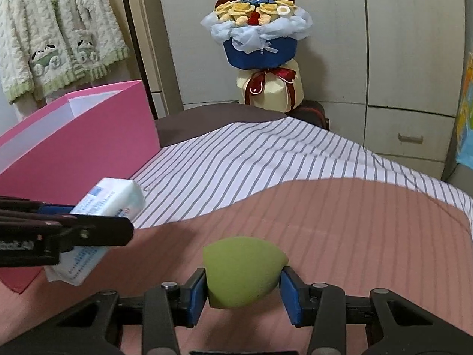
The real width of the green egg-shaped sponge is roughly 1.6 inches.
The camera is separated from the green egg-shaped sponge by 5.2 inches.
